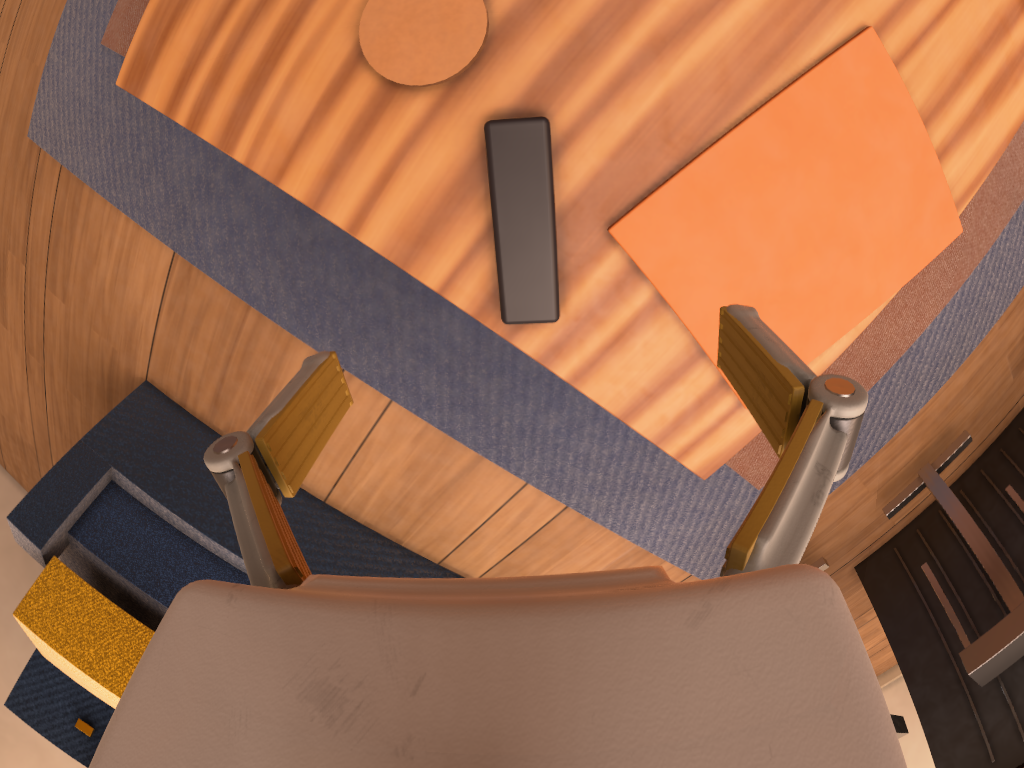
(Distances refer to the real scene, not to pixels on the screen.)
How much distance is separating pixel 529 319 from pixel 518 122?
0.160 m

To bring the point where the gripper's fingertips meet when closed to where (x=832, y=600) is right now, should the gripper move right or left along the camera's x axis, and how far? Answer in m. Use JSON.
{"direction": "right", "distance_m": 0.032}

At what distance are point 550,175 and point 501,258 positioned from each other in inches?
3.01

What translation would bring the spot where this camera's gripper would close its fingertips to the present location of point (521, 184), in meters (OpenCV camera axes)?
(0.002, -0.140, 0.162)

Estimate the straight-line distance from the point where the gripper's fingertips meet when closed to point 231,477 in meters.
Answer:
0.108

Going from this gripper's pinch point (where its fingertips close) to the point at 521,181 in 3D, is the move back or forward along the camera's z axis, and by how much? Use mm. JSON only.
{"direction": "forward", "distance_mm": 161}

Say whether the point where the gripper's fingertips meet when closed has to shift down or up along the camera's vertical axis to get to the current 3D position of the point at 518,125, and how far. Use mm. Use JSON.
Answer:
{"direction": "up", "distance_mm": 179}

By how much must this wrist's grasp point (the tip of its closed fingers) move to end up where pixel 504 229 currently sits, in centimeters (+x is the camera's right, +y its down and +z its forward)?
(-1.1, -10.9, 18.1)

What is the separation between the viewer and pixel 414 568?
1.281m

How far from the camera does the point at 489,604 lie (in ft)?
0.170

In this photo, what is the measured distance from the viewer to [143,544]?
2.769 ft

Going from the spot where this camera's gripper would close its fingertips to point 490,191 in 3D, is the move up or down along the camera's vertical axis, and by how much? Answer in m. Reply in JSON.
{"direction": "up", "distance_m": 0.137}

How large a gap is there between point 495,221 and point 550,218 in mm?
43

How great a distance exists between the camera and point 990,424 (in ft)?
3.197

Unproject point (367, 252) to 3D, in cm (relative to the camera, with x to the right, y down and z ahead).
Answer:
(-28.2, -25.7, 86.9)

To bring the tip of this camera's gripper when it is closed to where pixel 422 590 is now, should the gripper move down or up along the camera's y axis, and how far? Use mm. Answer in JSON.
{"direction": "down", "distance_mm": 39}

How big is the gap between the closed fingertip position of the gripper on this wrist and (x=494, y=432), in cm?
90.3

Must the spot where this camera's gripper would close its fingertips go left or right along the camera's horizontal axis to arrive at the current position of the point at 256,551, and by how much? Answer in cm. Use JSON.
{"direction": "left", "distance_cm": 6.4}

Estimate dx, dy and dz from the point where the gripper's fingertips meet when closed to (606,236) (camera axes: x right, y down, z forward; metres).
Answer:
(0.072, -0.110, 0.196)

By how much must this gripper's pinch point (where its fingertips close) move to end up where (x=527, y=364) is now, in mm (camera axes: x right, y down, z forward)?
(27, -30, 801)
